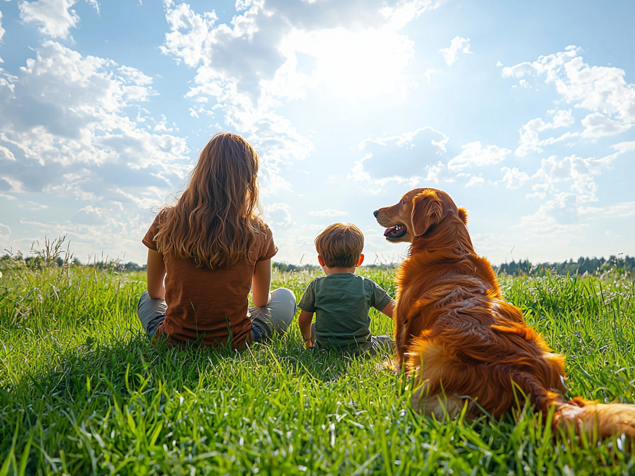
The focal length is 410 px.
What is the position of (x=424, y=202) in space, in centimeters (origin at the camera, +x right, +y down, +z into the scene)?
(92, -31, 342)

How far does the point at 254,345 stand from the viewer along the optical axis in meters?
3.55

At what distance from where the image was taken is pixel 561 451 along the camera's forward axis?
151 cm

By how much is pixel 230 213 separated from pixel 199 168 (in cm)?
51

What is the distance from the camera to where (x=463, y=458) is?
158cm

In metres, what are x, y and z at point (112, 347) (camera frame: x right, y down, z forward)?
(-1.65, 0.89, 3.49)

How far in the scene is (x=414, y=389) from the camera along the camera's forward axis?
7.02 ft

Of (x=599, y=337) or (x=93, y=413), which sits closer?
(x=93, y=413)

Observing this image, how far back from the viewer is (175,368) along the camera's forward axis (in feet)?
9.65

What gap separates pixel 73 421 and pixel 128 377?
0.74m

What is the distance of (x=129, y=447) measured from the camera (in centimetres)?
178

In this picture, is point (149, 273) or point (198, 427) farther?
point (149, 273)

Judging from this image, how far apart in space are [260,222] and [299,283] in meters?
3.92

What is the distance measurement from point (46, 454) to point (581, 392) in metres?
2.65

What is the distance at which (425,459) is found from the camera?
1619 millimetres

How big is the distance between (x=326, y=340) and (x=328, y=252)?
2.60 feet

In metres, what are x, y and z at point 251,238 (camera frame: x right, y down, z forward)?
(-0.54, 0.00, 3.46)

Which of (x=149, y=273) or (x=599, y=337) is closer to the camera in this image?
(x=599, y=337)

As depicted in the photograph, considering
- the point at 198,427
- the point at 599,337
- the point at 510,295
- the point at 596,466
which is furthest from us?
the point at 510,295

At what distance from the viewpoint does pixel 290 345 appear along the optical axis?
12.4ft

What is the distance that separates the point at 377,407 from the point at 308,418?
0.36 meters

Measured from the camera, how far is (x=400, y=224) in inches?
153

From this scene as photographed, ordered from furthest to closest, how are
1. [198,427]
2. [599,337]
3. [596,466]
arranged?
[599,337] > [198,427] > [596,466]
